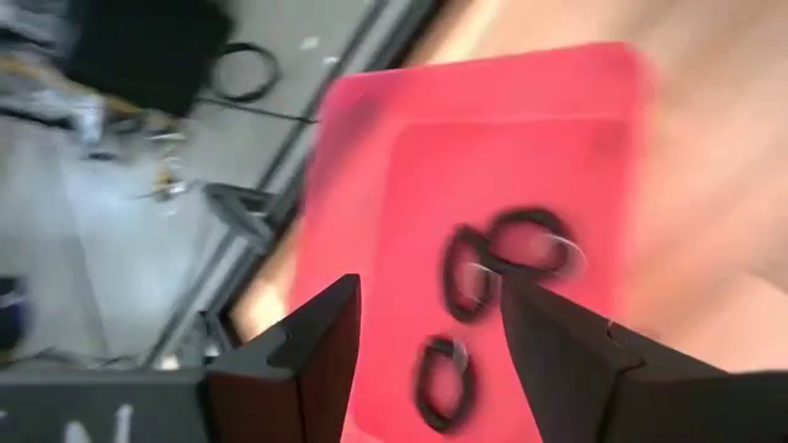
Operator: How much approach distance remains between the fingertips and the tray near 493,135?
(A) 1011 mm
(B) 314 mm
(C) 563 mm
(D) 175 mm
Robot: D
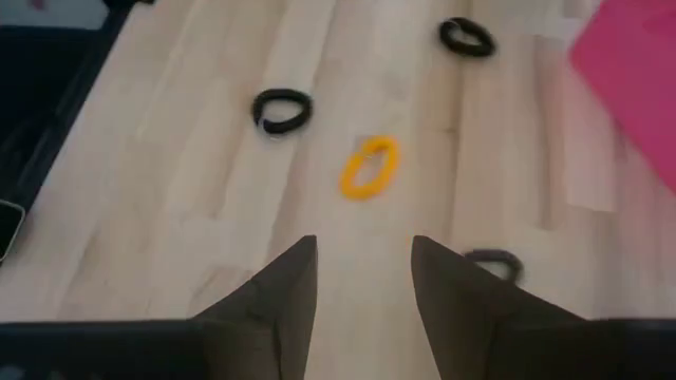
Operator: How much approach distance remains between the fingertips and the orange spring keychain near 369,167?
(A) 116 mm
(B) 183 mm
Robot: B
